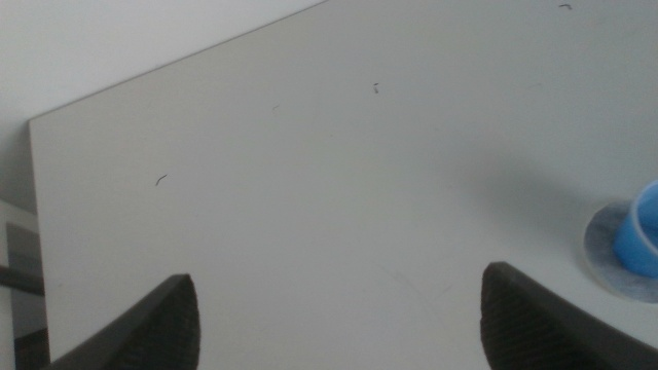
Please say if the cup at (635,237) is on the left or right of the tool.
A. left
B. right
B.
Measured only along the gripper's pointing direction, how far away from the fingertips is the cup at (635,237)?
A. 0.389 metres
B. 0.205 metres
B.
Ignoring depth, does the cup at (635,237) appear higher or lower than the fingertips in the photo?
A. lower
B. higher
B.
